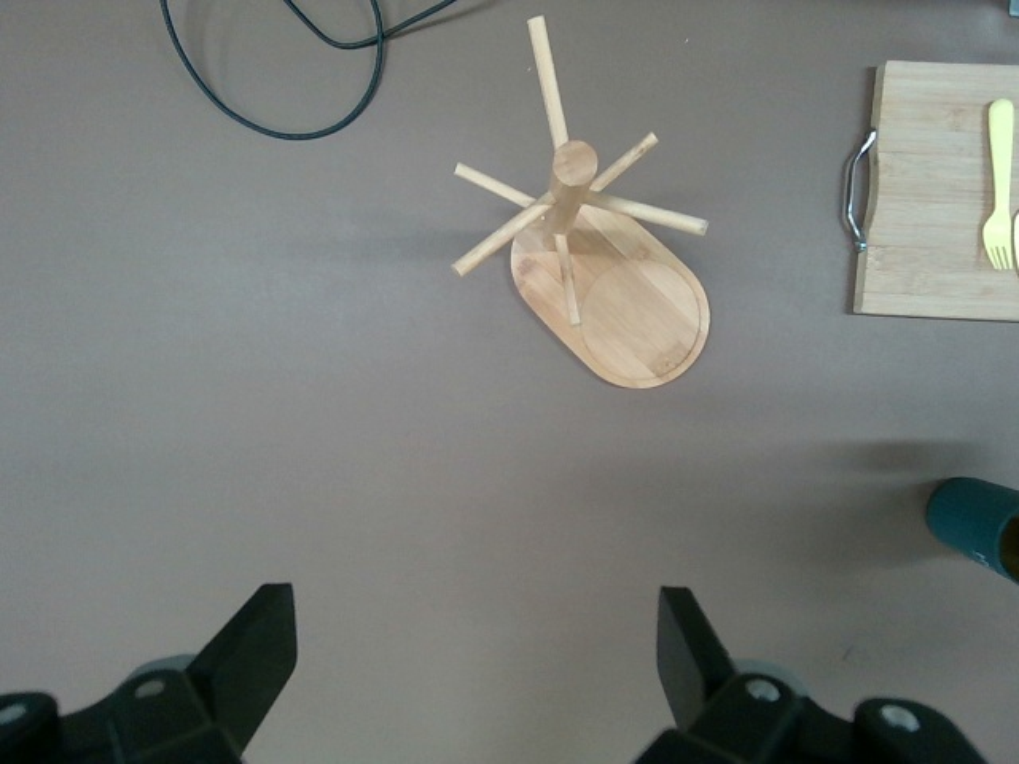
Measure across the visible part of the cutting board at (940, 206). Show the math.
Physical size: about 23.8 cm
Opposite edges: (936, 316), (947, 64)
Apparent size = sqrt((947 - 936)^2 + (316 - 64)^2) = 252 px
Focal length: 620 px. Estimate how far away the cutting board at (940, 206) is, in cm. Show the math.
Distance = focal length * physical size / apparent size = 620 * 23.8 / 252 = 58.6 cm
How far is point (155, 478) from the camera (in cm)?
64.6
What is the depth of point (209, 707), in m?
0.111
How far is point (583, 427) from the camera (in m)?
0.637
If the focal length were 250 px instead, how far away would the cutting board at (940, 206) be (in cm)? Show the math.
Distance = focal length * physical size / apparent size = 250 * 23.8 / 252 = 23.6 cm
